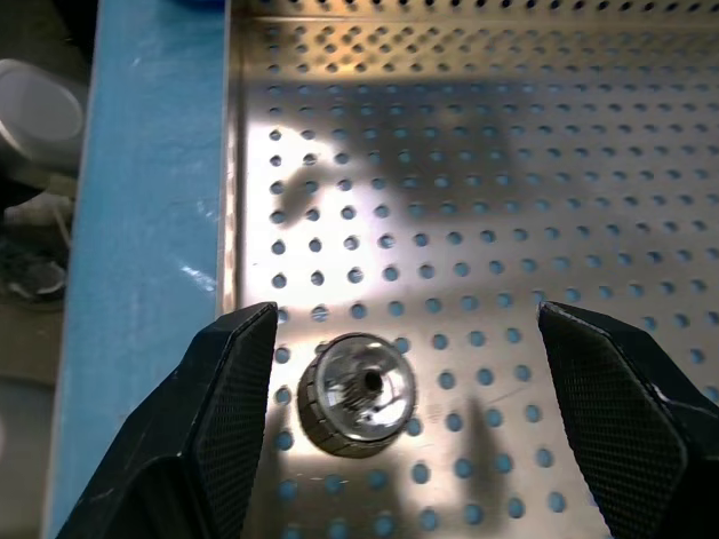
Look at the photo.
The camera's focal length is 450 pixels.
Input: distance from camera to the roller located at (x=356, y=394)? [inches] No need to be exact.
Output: 5 in
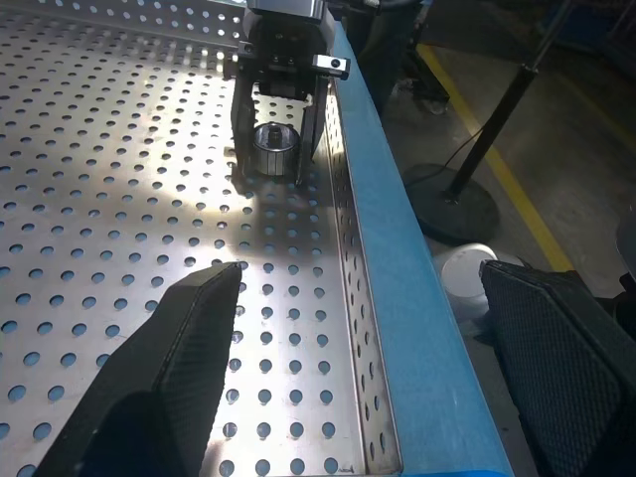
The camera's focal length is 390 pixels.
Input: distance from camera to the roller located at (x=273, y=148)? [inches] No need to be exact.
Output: 11 in
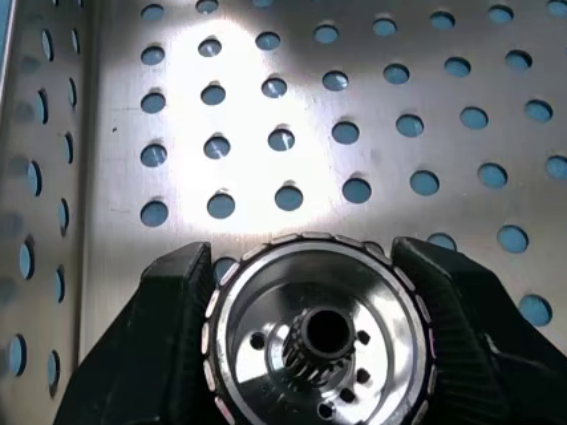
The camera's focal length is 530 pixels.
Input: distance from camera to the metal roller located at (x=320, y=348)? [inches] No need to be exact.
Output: 3 in
